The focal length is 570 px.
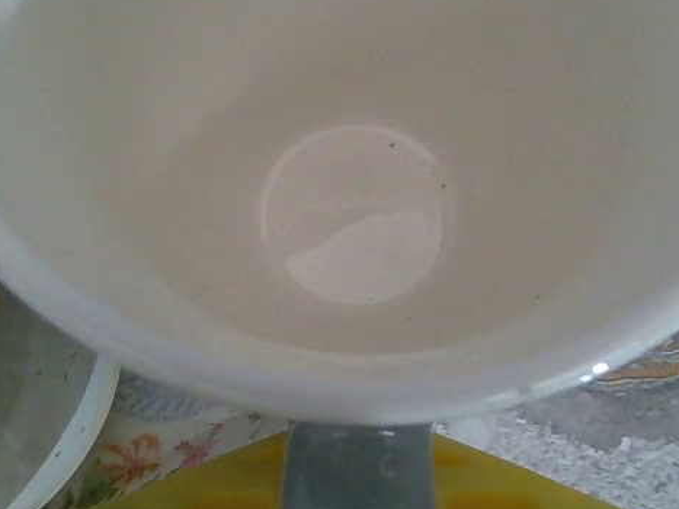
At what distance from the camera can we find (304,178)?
13.5 cm

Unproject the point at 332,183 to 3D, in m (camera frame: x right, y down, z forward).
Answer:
(-0.002, -0.017, 0.134)

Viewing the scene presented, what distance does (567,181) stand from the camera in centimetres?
8.4

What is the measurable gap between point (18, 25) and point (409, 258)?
8.7 centimetres

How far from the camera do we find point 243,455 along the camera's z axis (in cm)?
8.0

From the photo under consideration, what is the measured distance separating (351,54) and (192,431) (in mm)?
96

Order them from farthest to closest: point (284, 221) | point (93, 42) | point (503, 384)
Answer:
point (284, 221)
point (93, 42)
point (503, 384)

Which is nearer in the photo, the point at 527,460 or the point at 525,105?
the point at 525,105

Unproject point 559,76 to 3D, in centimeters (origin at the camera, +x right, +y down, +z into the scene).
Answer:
(3.5, -2.8, 8.9)

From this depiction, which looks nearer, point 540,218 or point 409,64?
point 540,218

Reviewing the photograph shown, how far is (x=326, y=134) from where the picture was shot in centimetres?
13.6

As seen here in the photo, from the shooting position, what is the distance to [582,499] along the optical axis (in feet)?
0.219

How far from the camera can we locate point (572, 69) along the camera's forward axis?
8.6 centimetres

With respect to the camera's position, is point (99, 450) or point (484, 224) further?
point (99, 450)

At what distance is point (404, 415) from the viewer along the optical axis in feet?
0.132

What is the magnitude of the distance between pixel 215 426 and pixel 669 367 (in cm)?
11.9

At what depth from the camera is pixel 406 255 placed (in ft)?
0.426

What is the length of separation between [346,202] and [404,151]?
0.019 meters

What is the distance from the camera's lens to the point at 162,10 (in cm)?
9.4

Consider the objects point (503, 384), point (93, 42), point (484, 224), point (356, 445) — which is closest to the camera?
point (503, 384)

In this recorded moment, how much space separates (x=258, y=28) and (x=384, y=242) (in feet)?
0.174

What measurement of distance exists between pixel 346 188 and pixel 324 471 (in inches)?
3.26

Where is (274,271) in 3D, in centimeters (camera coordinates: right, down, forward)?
(-1.4, 0.4, 12.7)
